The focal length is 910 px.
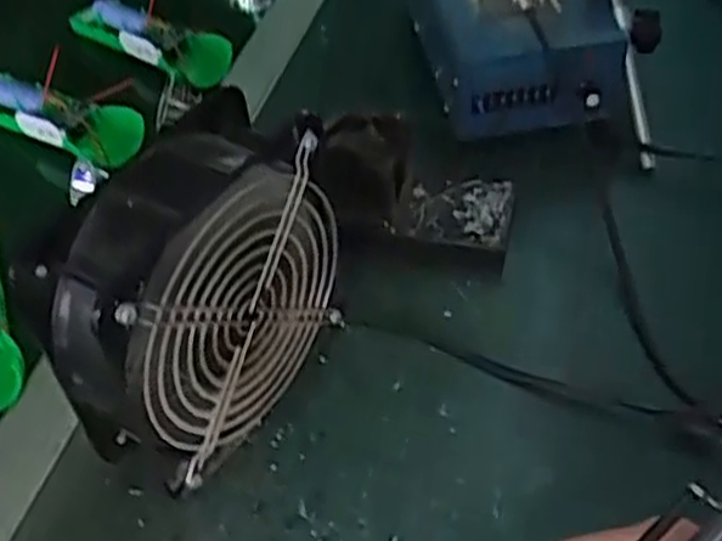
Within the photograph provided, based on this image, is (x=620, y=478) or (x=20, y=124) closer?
(x=620, y=478)

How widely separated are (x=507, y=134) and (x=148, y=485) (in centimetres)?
29.3

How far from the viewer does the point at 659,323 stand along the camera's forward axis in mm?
609

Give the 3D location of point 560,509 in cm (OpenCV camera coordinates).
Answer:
(9.5, 11.3, 42.4)

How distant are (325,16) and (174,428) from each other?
1.067ft

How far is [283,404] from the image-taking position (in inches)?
17.85

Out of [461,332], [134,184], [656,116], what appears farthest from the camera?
[656,116]

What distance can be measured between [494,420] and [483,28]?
0.198m

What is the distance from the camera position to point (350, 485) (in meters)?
0.431

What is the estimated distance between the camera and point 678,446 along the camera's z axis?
436mm

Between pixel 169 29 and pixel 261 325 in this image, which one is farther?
pixel 169 29

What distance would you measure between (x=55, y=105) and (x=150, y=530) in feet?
0.876

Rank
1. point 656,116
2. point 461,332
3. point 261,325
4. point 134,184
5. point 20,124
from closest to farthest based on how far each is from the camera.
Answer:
point 134,184, point 261,325, point 461,332, point 20,124, point 656,116

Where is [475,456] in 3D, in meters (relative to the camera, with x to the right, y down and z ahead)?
(0.056, 0.091, 0.440)

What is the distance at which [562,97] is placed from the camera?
0.498 metres

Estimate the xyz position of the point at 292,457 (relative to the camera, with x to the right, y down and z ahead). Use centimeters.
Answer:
(-3.3, 9.1, 43.9)

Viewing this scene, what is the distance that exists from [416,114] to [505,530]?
0.827ft

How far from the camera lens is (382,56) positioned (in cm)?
55.6

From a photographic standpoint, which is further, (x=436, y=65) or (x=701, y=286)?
(x=701, y=286)

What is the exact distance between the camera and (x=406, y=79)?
54.5 cm

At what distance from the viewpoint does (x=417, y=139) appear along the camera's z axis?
562 mm

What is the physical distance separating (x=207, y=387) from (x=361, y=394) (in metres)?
0.096

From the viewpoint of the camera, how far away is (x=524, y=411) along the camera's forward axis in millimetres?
453
